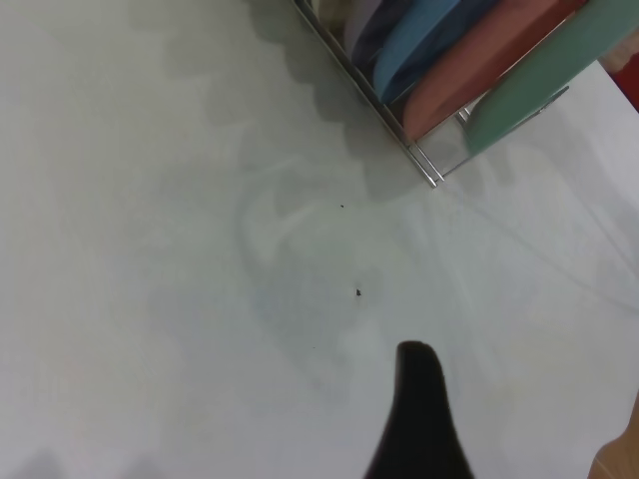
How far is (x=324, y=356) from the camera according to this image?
39.9cm

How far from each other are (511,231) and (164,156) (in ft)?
1.051

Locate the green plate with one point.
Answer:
(539, 79)

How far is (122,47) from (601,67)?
62.1 centimetres

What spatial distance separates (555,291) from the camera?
0.556 metres

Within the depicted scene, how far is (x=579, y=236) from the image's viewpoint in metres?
0.612

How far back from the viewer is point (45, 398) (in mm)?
303

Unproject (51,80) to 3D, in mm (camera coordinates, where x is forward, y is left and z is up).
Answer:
(369, 164, 100)

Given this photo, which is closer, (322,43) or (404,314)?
(404,314)

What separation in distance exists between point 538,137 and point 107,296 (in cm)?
47.6

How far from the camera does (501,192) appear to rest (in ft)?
1.870

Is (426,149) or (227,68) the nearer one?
(227,68)

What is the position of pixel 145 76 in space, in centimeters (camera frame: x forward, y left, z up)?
(40.6, 11.9, 11.3)

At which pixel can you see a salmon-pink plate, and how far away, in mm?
(479,65), 383 mm

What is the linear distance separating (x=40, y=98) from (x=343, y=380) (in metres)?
0.253

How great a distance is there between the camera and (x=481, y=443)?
44.5cm

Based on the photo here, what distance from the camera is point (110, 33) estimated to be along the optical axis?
404mm

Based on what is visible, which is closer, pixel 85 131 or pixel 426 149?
pixel 85 131

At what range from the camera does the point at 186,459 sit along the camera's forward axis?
0.329 meters
